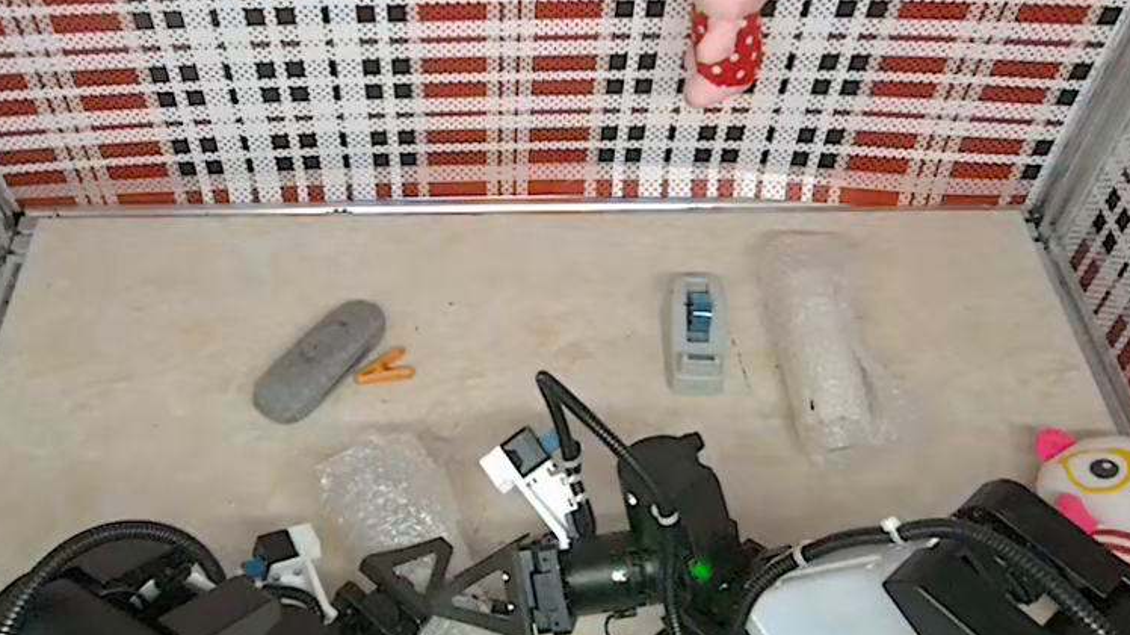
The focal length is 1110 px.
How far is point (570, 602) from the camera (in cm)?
79.5
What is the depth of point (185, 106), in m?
1.179
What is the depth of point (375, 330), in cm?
110.4
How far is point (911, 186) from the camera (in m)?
1.262
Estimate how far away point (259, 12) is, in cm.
109.0
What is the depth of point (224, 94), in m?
1.174
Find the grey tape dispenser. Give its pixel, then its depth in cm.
(697, 306), 108.1 cm
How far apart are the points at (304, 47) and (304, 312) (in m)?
0.270
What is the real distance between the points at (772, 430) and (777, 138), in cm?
35.9
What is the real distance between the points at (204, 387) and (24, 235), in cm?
33.3
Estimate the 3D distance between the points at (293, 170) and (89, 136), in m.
0.222
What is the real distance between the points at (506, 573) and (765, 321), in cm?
46.5
